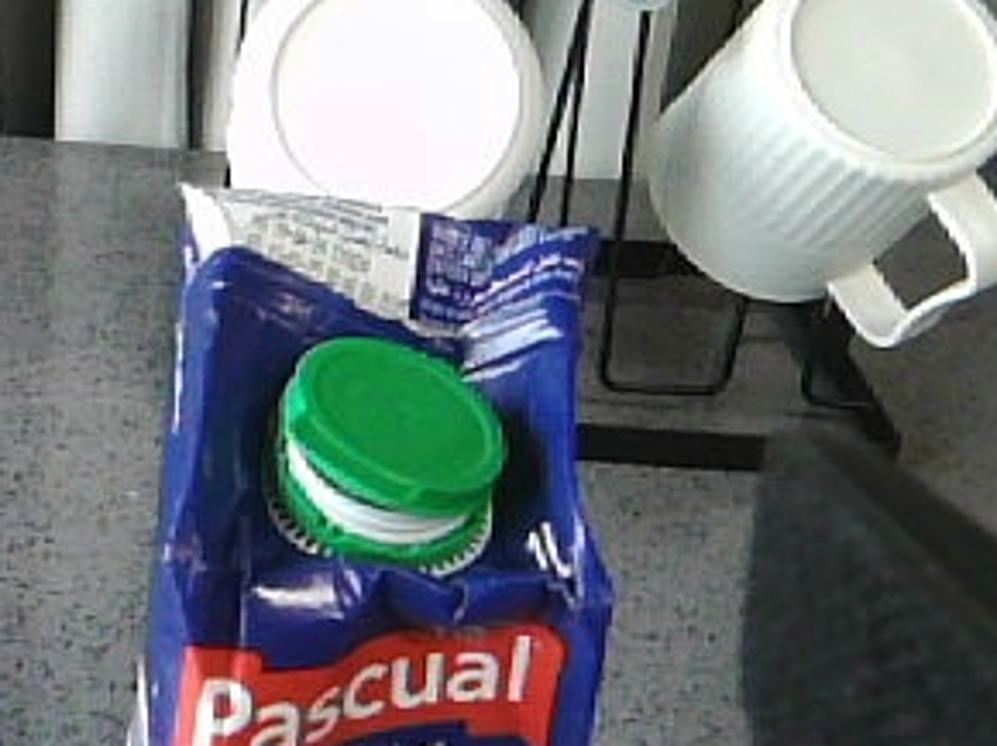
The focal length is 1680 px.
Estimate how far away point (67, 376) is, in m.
0.555
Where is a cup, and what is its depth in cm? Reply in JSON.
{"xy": [854, 101], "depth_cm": 46.5}
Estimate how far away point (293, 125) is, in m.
0.456
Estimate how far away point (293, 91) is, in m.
0.457
